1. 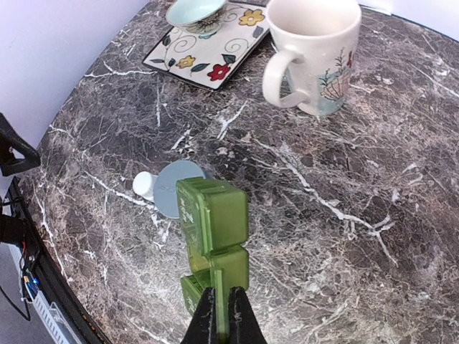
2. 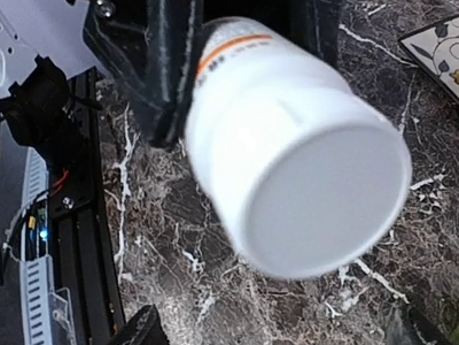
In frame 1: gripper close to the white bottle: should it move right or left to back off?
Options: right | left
right
